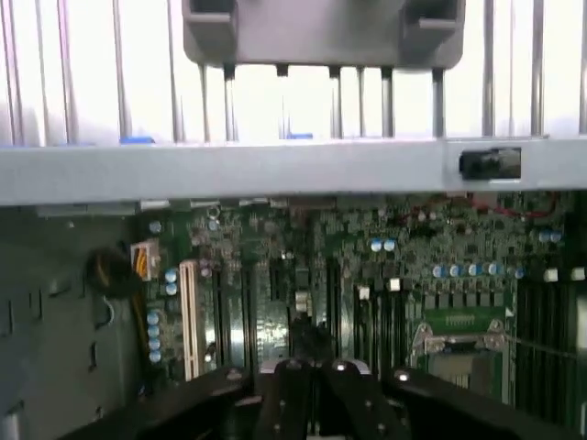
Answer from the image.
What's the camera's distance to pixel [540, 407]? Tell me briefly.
Seen from the camera, pixel [540, 407] lies at a depth of 274 millimetres.

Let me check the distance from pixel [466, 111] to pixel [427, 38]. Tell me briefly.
The distance separating pixel [466, 111] and pixel [427, 38] is roughly 66 millimetres.

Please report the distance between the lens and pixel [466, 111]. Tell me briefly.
The distance between the lens and pixel [466, 111] is 279 millimetres.

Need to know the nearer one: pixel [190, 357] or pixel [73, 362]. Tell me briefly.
Between pixel [190, 357] and pixel [73, 362], the lens is nearest to pixel [73, 362].

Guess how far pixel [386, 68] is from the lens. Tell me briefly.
In camera coordinates, pixel [386, 68] has a depth of 275 millimetres.

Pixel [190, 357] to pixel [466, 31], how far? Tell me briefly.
The real-world distance between pixel [190, 357] and pixel [466, 31] is approximately 318 millimetres.

